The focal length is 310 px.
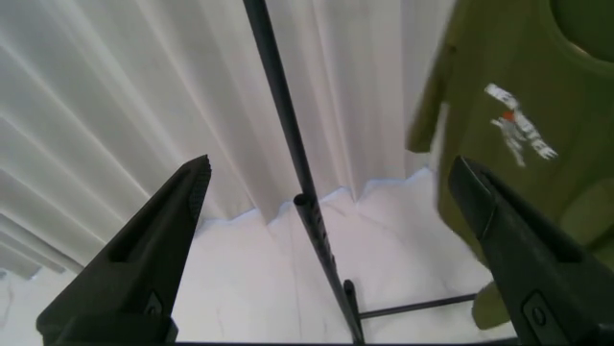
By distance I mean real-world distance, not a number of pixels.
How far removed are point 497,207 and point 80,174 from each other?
127.2 cm

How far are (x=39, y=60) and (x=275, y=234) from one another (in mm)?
957

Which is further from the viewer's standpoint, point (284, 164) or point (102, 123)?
point (284, 164)

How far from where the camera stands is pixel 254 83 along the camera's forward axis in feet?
3.256

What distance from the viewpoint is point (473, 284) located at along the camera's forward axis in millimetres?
1016

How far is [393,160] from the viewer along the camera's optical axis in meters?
1.282

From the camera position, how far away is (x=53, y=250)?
1.312 meters

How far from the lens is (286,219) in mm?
1371

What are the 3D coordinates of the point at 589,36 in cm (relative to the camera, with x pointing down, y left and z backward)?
(-14.9, -30.8, -32.9)

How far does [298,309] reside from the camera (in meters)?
1.088

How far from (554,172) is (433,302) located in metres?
0.730

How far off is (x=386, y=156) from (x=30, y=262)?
168.0 centimetres

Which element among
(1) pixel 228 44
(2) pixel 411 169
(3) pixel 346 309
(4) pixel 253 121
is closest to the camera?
(3) pixel 346 309

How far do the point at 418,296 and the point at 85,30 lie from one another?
4.114 feet

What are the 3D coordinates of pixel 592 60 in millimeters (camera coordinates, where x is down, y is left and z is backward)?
(-124, -312, -329)

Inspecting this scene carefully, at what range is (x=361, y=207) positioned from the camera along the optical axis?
1324 mm

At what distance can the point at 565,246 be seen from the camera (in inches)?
4.84

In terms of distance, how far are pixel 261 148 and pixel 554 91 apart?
3.095 feet

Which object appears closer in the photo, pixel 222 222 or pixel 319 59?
pixel 319 59

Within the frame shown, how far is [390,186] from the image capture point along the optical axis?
4.460 feet

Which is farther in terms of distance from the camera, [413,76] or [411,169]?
[411,169]

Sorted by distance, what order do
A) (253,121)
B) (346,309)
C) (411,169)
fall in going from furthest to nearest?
(411,169), (253,121), (346,309)

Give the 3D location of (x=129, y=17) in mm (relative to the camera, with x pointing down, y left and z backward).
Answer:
(-407, 449, -797)
